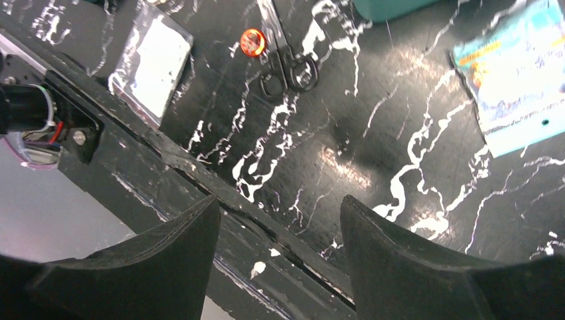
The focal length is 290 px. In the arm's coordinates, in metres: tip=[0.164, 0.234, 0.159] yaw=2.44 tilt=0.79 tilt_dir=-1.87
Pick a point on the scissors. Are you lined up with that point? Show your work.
Scissors: pixel (287, 65)
Spot straight below the gripper: (334, 159)
Gap right in the picture ≈ -0.047 m
Gap up in the picture ≈ 0.093 m
Picture right, in the arm's axes = (cos(yaw), sin(yaw)) = (cos(2.44), sin(2.44)) = (-0.764, 0.645)
Picture up, in the arm's axes = (-sin(yaw), cos(yaw)) = (-0.645, -0.764)
Move = gap right · picture right + gap up · picture up = -0.047 · (-0.764, 0.645) + 0.093 · (-0.645, -0.764) = (-0.024, -0.101) m
Target = tip + move = (0.164, 0.234) + (-0.024, -0.101) = (0.140, 0.133) m
Distance to move = √((-0.024)² + (-0.101)²) = 0.104 m
Lined up (within 0.02 m)? 0.104 ≥ 0.02, so no
